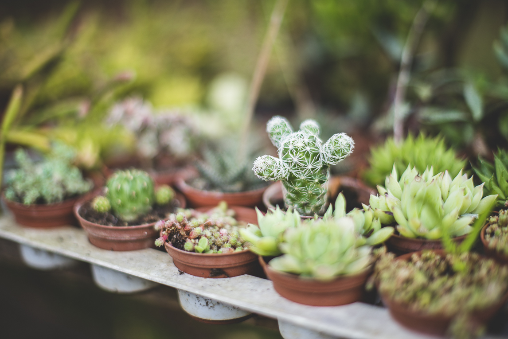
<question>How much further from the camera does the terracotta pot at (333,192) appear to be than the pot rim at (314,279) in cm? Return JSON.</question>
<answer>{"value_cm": 12.9}</answer>
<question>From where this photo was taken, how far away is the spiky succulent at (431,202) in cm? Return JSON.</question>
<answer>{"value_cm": 26.9}</answer>
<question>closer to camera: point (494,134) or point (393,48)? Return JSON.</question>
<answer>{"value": "point (494,134)"}</answer>
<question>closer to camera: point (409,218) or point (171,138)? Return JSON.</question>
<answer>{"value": "point (409,218)"}</answer>
